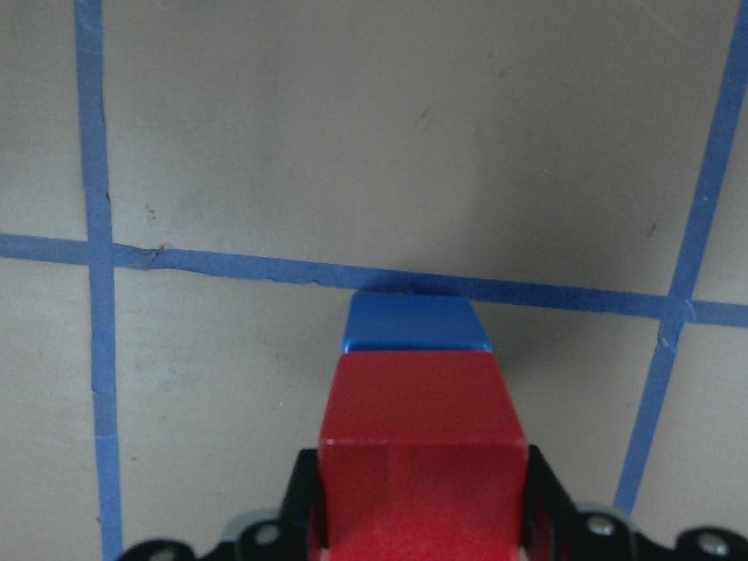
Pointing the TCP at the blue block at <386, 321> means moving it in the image up.
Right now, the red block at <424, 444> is 4 cm from the gripper tips.
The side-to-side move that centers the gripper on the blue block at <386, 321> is 1 cm to the left.
